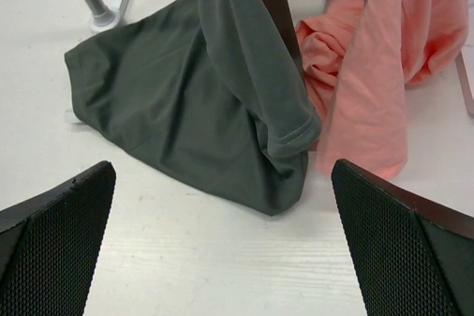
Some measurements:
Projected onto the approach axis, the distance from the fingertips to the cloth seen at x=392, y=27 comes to 0.119 meters.
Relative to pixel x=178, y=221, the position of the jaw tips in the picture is higher.
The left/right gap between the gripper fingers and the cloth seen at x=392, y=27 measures 0.110 meters to the right.
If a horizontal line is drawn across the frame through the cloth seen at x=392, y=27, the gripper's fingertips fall below it.
